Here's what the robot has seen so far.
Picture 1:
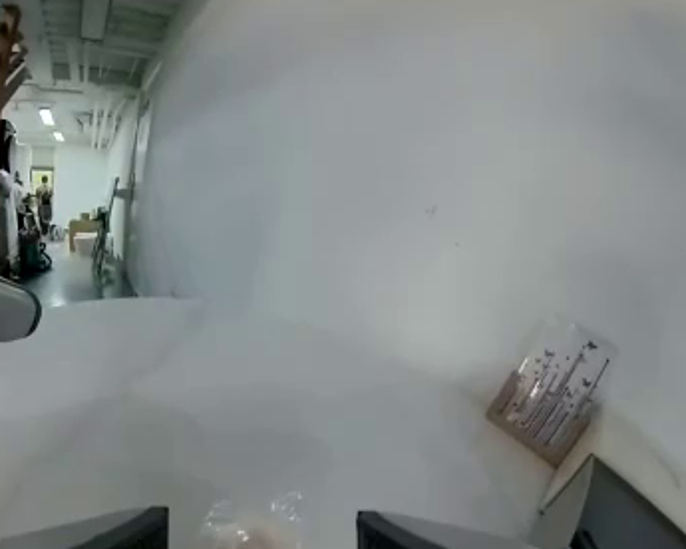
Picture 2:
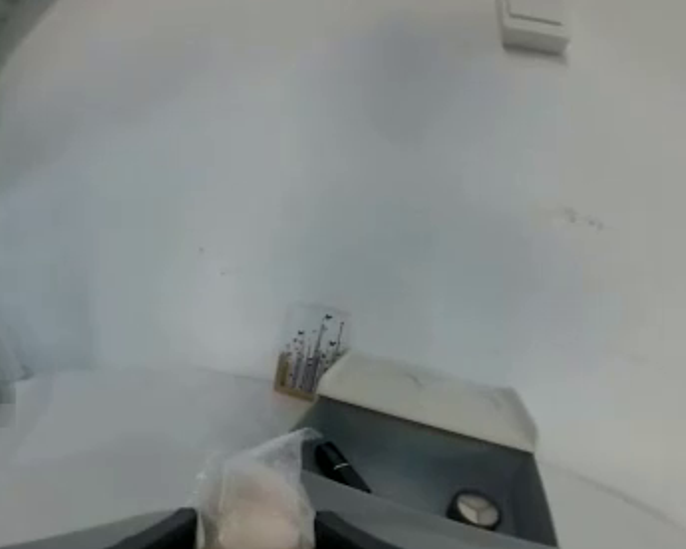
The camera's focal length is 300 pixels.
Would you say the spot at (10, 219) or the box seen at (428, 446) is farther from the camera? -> the spot at (10, 219)
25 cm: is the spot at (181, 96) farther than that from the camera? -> yes
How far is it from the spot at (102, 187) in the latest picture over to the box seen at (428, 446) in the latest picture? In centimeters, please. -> about 84.6 cm
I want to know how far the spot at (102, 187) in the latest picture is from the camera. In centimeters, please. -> about 59.9 cm
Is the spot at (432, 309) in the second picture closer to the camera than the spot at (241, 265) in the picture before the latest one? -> yes
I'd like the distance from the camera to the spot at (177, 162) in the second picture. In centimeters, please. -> about 53.2 cm
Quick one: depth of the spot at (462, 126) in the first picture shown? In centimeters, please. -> about 45.2 cm
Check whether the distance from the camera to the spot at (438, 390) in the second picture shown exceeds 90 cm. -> no
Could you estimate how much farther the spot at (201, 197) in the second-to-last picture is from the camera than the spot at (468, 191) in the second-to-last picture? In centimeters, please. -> about 68.7 cm
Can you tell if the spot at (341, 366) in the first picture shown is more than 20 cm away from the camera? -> yes
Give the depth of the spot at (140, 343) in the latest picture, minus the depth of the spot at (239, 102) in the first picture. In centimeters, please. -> -38.2 cm
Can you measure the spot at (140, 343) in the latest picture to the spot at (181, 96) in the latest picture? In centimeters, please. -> about 54.2 cm
